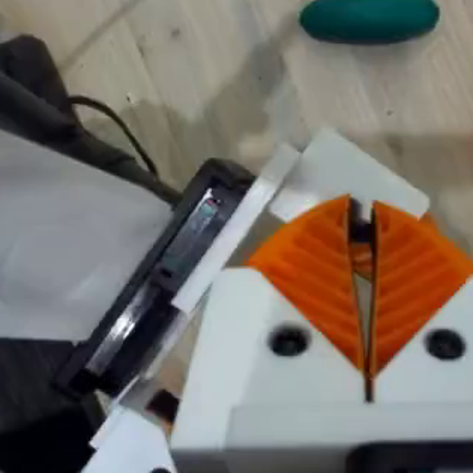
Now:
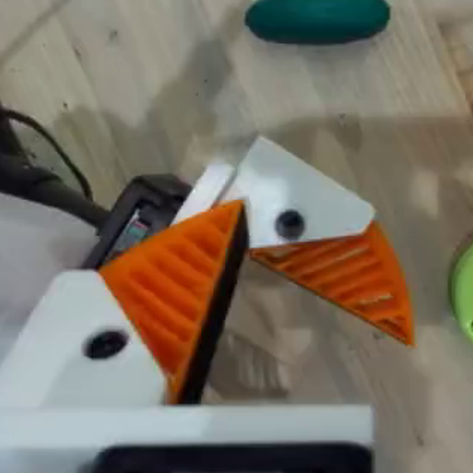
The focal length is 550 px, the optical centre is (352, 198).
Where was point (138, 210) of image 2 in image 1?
[211, 190]
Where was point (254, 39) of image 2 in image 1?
[308, 39]
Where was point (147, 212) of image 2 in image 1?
[220, 192]
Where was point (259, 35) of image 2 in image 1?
[312, 35]
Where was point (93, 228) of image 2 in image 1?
[168, 204]
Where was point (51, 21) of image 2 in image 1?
[119, 21]
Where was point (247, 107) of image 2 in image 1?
[298, 104]
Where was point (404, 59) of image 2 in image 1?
[452, 59]
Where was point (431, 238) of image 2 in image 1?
out of view
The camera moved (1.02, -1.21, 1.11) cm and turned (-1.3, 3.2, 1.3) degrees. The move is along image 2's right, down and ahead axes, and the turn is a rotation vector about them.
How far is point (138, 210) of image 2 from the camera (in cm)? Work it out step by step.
In image 1: (211, 190)
Lens distortion: small
Corrected for the turn = (211, 190) rotated by (1.3, -3.2, -1.3) degrees = (177, 181)
Shift in x = 177 − 138 = 39 px
Pixels from centre = 177 − 352 = -175 px
Depth = (focal length × move right − pixels from centre × move ahead) ÷ shift = (550 × 1.02 − (-175) × 1.11) ÷ 39 = (561 − (-194.25)) ÷ 39 = 755.25 ÷ 39 = 19.4 cm
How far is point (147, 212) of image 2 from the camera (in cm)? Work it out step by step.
In image 1: (220, 192)
Lens distortion: small
Corrected for the turn = (220, 192) rotated by (1.3, -3.2, -1.3) degrees = (187, 183)
Shift in x = 187 − 147 = 40 px
Pixels from centre = 187 − 352 = -165 px
Depth = (focal length × move right − pixels from centre × move ahead) ÷ shift = (550 × 1.02 − (-165) × 1.11) ÷ 40 = (561 − (-183.15)) ÷ 40 = 744.15 ÷ 40 = 18.6 cm
